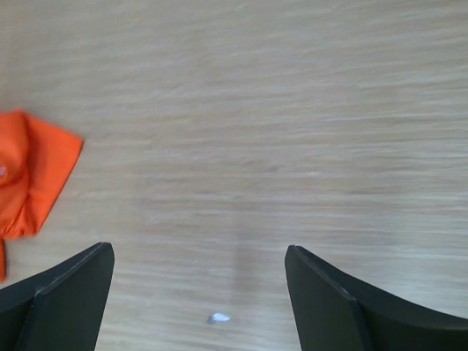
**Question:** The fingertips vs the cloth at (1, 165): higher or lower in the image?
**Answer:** Lower.

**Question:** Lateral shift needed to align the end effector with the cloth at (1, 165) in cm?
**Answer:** Left by 23.2 centimetres.

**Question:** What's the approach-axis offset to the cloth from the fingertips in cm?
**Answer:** Around 21.3 centimetres.

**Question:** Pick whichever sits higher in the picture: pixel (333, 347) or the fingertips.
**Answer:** The fingertips.

